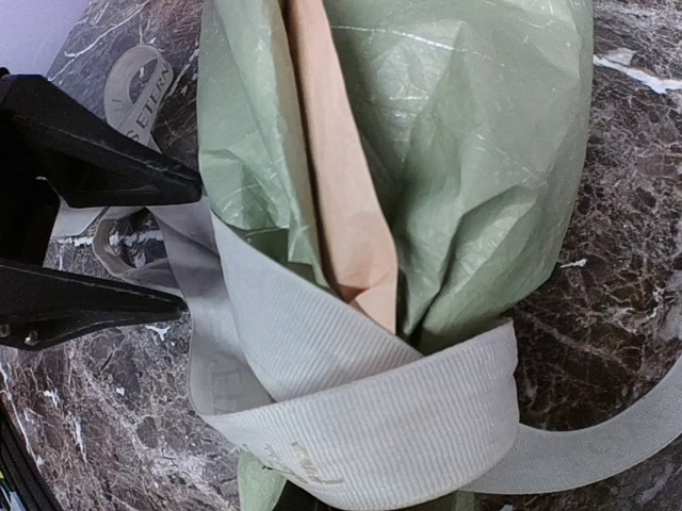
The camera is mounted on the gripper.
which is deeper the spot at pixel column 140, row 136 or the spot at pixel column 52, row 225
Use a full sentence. Of the pair the spot at pixel column 140, row 136 and the spot at pixel column 52, row 225, the one farther out is the spot at pixel column 140, row 136.
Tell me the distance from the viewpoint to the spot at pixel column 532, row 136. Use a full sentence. The scene depth at the spot at pixel column 532, row 136 is 52mm.
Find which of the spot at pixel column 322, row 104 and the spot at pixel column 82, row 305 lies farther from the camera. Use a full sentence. When the spot at pixel column 322, row 104 and the spot at pixel column 82, row 305 are compared by camera distance, the farther is the spot at pixel column 82, row 305.
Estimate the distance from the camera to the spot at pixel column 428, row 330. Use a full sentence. From the lens, the spot at pixel column 428, row 330 is about 65mm away.
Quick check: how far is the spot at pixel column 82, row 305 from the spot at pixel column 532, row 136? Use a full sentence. The spot at pixel column 532, row 136 lies at a distance from the spot at pixel column 82, row 305 of about 115mm.
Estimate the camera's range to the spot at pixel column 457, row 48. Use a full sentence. The distance from the camera to the spot at pixel column 457, row 48 is 54mm.
